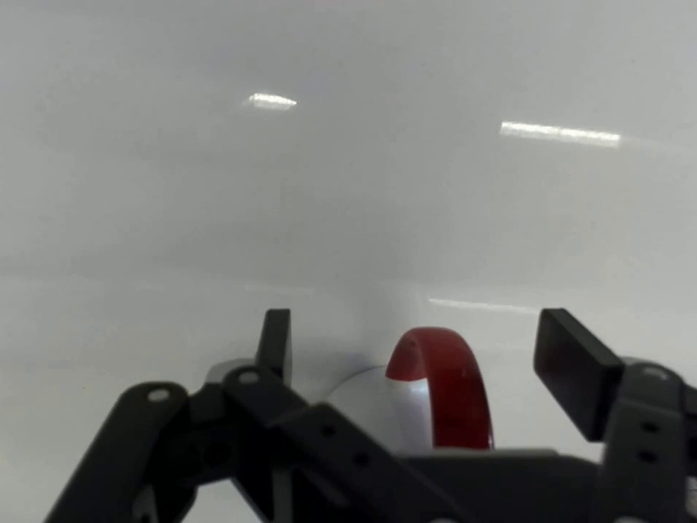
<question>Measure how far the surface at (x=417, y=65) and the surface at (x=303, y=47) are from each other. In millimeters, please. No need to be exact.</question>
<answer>42 millimeters</answer>
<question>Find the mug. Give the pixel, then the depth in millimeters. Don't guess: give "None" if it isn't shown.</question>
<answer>(x=457, y=393), 146 millimeters</answer>
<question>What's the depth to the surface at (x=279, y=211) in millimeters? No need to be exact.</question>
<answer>214 millimeters</answer>
